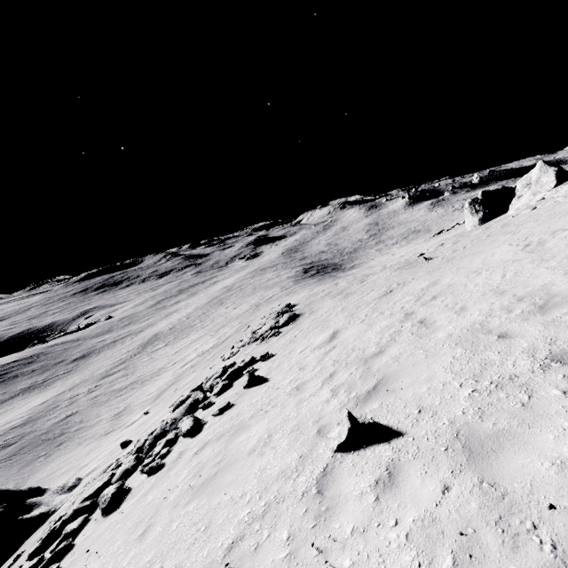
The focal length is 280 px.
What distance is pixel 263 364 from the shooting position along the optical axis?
1332 centimetres

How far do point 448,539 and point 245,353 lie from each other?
1507cm

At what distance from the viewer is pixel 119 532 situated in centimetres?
669

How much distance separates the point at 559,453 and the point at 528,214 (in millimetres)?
18817

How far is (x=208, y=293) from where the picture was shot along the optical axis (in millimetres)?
75688

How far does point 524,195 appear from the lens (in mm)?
20953

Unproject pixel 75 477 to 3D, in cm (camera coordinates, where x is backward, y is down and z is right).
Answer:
(-1553, 1056, -1138)

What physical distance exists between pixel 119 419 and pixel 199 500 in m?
19.9

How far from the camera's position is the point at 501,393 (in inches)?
171

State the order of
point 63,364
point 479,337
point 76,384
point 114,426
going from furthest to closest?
1. point 63,364
2. point 76,384
3. point 114,426
4. point 479,337

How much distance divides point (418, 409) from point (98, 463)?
59.2 ft

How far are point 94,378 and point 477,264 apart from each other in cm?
4018

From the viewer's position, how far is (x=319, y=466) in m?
4.90

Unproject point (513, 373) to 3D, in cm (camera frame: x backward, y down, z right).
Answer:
(-465, 146, 376)

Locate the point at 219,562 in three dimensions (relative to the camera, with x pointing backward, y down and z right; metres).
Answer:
(-4.13, 4.05, -0.94)

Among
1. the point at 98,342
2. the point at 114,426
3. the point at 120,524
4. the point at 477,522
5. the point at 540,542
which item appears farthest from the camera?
the point at 98,342

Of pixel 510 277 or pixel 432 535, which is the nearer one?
pixel 432 535

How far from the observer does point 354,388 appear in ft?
22.2

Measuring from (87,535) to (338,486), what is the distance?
312 inches

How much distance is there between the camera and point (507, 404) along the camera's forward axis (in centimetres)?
410

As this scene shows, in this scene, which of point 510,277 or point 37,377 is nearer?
point 510,277

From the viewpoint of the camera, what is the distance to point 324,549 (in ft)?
11.4
